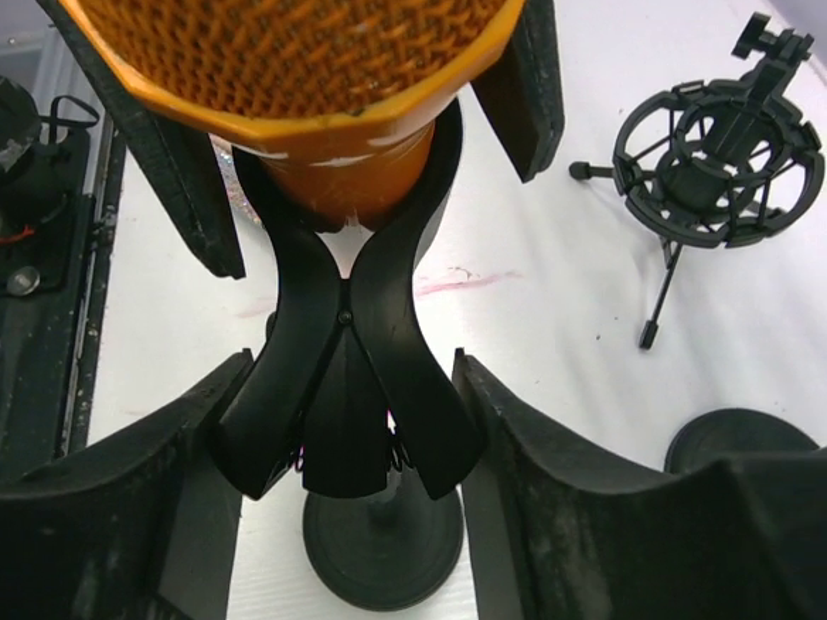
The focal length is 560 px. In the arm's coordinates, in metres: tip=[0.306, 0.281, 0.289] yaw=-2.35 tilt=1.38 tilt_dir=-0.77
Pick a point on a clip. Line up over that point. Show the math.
Clip: at (346, 306)
Spot straight below the gripper: (355, 367)
Offset right in the picture ≈ 0.003 m
Offset up in the picture ≈ -0.006 m, ignoring height (the point only appears above the landing spot because of the viewpoint)
Picture right, in the arm's axes = (cos(yaw), sin(yaw)) = (cos(-2.35), sin(-2.35)) = (-0.703, -0.711)
Picture up, in the arm's axes = (-sin(yaw), cos(yaw)) = (0.711, -0.703)
Move = offset right × picture right + offset up × picture up = 0.003 × (-0.703, -0.711) + (-0.006) × (0.711, -0.703) = (-0.006, 0.002) m
New position = tip + move = (0.306, 0.281) + (-0.006, 0.002) = (0.300, 0.283) m
Distance to move = √((-0.006)² + 0.002²) = 0.006 m
Lined up already (within 0.02 m)? 0.006 < 0.02, so yes
